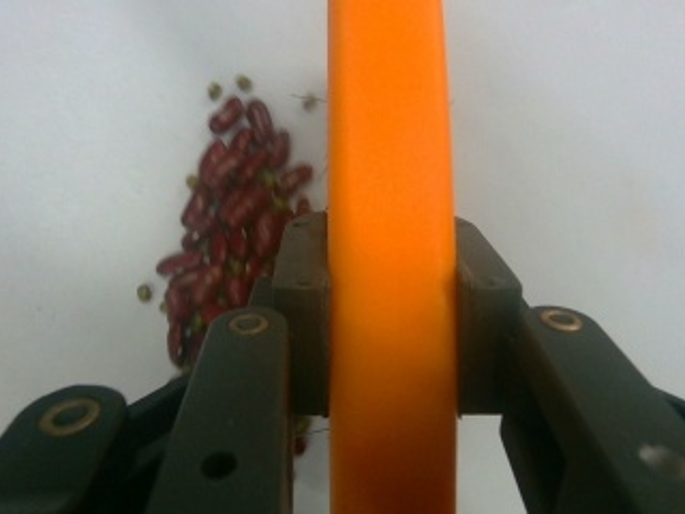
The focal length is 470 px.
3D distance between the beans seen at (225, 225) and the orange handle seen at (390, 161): 9.9 centimetres
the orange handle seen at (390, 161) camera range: 6.9 centimetres
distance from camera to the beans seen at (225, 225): 15.7 centimetres
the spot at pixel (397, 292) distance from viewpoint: 6.8 centimetres
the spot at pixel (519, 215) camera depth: 18.2 centimetres
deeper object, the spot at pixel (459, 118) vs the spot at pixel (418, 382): the spot at pixel (459, 118)
